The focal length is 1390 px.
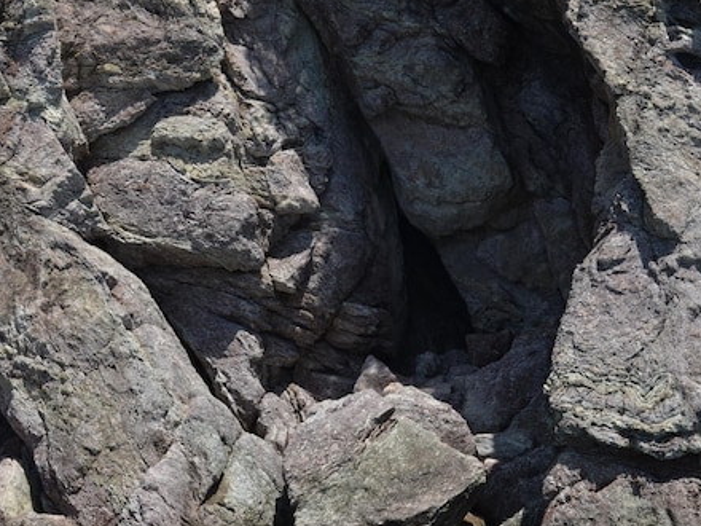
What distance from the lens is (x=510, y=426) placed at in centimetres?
3391

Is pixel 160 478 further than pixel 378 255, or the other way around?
pixel 378 255

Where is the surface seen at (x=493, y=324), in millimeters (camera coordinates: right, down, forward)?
(3868, 1666, 37892)

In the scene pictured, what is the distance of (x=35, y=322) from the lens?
3250cm

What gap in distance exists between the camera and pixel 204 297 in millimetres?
36128

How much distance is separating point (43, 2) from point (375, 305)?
11.7m

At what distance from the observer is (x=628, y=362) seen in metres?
29.0

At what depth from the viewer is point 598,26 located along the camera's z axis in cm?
3131

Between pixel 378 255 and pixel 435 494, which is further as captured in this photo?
pixel 378 255

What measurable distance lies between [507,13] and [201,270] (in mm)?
10561

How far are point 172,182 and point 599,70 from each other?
11147 millimetres

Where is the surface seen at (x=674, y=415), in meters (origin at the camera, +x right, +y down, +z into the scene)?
(6.48, 3.04, 27.95)

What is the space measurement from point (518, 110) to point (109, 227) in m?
11.5

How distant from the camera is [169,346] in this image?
110ft

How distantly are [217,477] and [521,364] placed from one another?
8.33m

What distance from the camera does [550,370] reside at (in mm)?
31264

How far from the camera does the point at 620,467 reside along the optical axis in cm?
2849

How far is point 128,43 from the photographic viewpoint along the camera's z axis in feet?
116

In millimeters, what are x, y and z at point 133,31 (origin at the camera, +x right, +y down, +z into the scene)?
(-5541, -5906, 35495)

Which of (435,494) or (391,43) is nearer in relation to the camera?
(435,494)

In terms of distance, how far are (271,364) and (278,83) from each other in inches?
295
